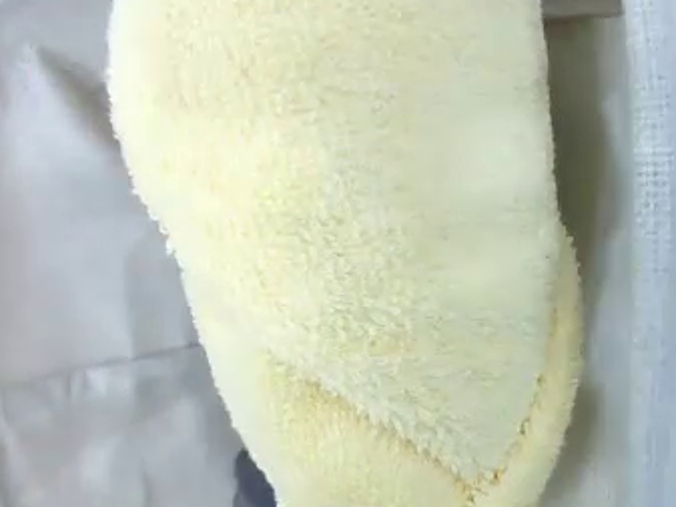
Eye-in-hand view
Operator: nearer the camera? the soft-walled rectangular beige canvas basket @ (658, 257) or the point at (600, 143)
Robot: The soft-walled rectangular beige canvas basket @ (658, 257) is the nearer one.
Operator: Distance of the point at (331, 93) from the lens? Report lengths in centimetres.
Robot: Roughly 10.1 cm from the viewpoint.
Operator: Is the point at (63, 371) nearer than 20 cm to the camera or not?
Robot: no
